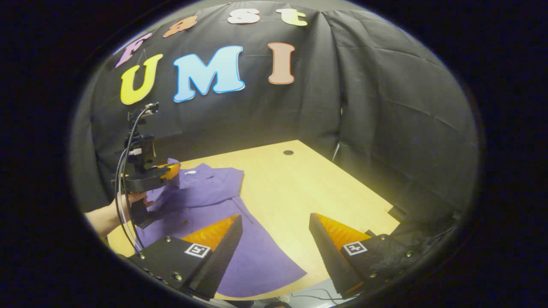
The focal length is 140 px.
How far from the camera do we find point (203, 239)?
0.081 meters

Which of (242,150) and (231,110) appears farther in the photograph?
(242,150)

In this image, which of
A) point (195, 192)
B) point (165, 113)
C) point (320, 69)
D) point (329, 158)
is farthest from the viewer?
point (329, 158)

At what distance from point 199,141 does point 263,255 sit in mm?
635

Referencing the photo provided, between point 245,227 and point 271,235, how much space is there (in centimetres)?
6.8

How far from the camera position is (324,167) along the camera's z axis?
0.550 metres

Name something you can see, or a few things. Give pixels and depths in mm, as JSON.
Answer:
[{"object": "table", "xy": [308, 171], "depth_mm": 527}]

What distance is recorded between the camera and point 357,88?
527mm

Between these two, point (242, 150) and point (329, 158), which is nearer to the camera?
point (242, 150)

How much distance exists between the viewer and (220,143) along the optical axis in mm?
681

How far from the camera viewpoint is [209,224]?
0.287 meters

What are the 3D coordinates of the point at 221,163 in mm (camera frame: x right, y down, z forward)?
(-248, 32, 602)

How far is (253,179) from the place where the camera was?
0.488 meters

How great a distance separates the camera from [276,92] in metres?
0.640

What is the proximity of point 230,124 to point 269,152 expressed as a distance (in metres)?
0.253

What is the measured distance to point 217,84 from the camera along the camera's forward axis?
0.508 meters

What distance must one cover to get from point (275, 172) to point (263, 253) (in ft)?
1.133

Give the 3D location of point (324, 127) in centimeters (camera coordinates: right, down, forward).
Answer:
(30.1, -20.6, 76.7)
